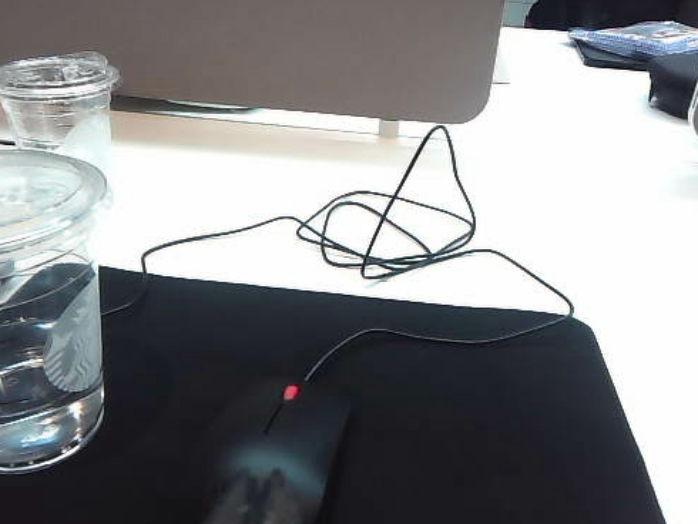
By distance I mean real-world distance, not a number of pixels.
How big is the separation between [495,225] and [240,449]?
334 millimetres

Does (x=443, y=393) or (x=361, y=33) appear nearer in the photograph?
(x=443, y=393)

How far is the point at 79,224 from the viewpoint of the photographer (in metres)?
0.243

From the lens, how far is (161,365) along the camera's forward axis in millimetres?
354

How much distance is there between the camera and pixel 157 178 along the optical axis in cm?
58.3

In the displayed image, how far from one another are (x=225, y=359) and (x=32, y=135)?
245 millimetres

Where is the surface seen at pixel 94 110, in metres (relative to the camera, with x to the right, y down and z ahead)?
(-0.192, -0.114, 0.480)

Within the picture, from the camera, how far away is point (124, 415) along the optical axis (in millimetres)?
320

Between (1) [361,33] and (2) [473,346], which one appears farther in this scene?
(1) [361,33]

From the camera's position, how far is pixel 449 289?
448mm

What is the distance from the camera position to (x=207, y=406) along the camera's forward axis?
0.329 metres

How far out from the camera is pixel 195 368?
35.3 centimetres

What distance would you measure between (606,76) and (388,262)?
27.90 inches

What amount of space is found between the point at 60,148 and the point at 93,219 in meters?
0.265

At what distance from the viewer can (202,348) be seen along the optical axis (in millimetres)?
369

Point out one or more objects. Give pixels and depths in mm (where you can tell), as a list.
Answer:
- cup [53, 104]: 455 mm
- black cable [391, 204]
- black mouse [287, 433]: 279 mm

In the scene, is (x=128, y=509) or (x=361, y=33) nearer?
(x=128, y=509)

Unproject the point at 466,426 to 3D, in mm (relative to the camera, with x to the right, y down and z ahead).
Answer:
(58, 82, 329)
